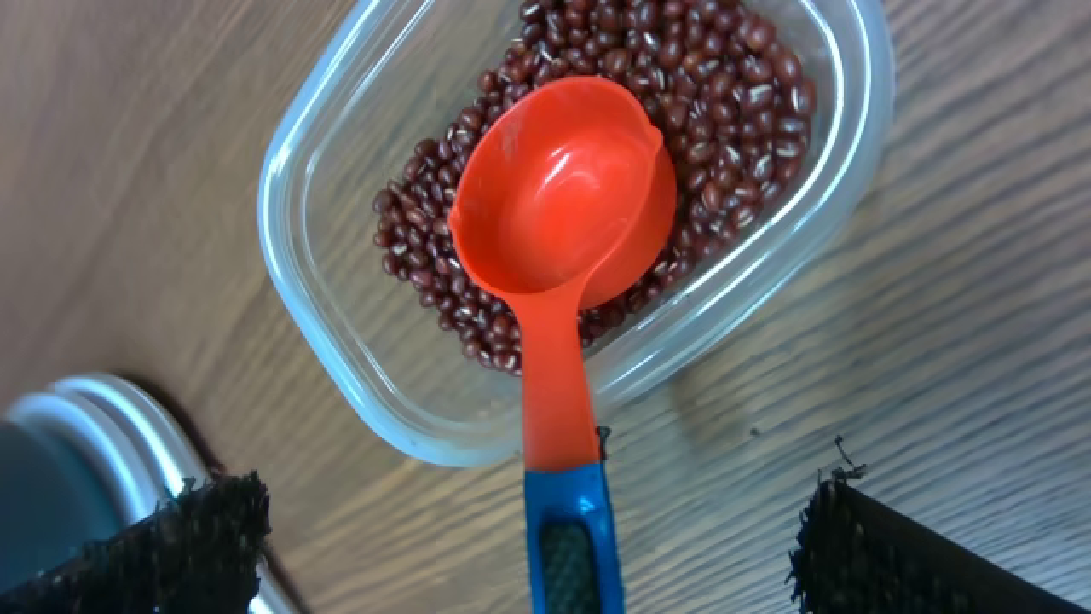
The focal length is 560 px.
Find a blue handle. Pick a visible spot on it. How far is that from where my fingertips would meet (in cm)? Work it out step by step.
Where the fingertips would meet: pixel (540, 508), depth: about 9.5 cm
Blue handle: pixel (570, 512), depth: about 11.9 cm
Forward = object depth - fingertip depth = 11.9 - 9.5 = 2.4 cm
Right of the fingertips: about 0.6 cm
Down from the fingertips: about 1.0 cm
Straight-line distance = sqrt(forward^2 + right^2 + down^2) = sqrt(2.4^2 + 0.6^2 + 1.0^2) = 2.7 cm
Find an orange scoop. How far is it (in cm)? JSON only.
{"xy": [563, 214], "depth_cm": 16.6}
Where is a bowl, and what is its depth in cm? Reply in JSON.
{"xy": [403, 403], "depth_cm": 16.2}
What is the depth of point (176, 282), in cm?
29.8
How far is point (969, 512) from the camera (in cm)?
16.8
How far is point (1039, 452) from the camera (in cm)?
15.9
